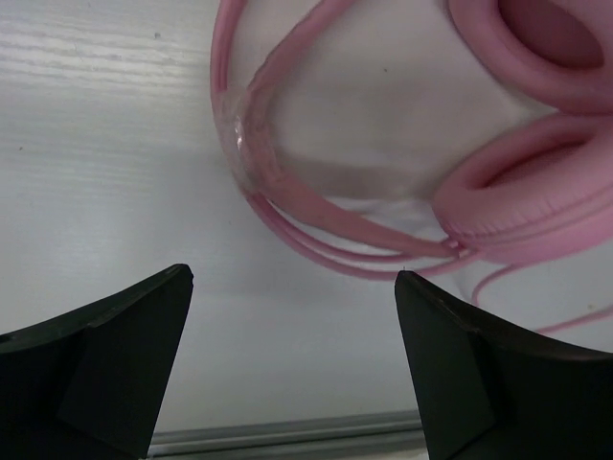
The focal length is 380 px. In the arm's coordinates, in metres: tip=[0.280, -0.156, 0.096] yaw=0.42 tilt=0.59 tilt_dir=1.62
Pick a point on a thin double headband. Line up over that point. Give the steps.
Thin double headband: at (322, 214)
Spot straight below the gripper: (266, 220)
Offset right in the picture ≈ 0.024 m
Offset up in the picture ≈ 0.011 m
Picture right, in the arm's axes = (cos(yaw), sin(yaw)) = (cos(0.42), sin(0.42)) = (0.913, 0.408)
Picture up, in the arm's axes = (-sin(yaw), cos(yaw)) = (-0.408, 0.913)
Move = offset right * picture right + offset up * picture up = 0.024 * (0.913, 0.408) + 0.011 * (-0.408, 0.913) = (0.017, 0.020) m
Target = tip + move = (0.280, -0.156) + (0.017, 0.020) = (0.297, -0.136) m
Length of the move = sqrt(0.017^2 + 0.020^2) = 0.026 m
Lined up to begin with (within 0.02 m)? 0.026 >= 0.02, so no
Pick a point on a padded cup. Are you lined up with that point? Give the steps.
Padded cup: at (536, 196)
Spot straight below the gripper: (266, 220)
Offset right in the picture ≈ 0.108 m
Offset up in the picture ≈ 0.028 m
Picture right, in the arm's axes = (cos(yaw), sin(yaw)) = (cos(0.42), sin(0.42)) = (0.913, 0.408)
Picture up, in the arm's axes = (-sin(yaw), cos(yaw)) = (-0.408, 0.913)
Move = offset right * picture right + offset up * picture up = 0.108 * (0.913, 0.408) + 0.028 * (-0.408, 0.913) = (0.087, 0.070) m
Target = tip + move = (0.280, -0.156) + (0.087, 0.070) = (0.367, -0.086) m
Length of the move = sqrt(0.087^2 + 0.070^2) = 0.112 m
Lined up (within 0.02 m)? 0.112 >= 0.02, so no
